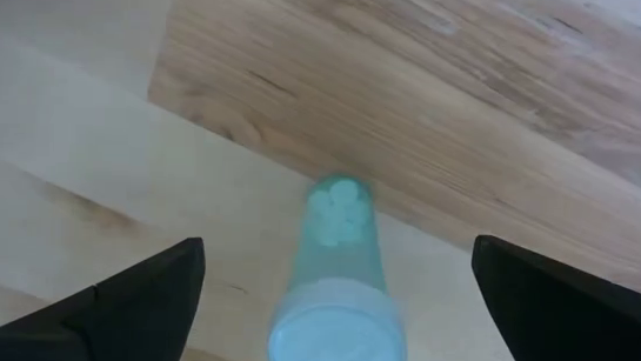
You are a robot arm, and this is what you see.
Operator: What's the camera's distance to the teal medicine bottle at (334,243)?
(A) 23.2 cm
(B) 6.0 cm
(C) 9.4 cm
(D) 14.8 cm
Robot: C
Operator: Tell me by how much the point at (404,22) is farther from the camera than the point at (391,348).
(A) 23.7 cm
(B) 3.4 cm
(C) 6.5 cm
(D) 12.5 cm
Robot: B
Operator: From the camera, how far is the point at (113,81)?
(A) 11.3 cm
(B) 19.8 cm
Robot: A
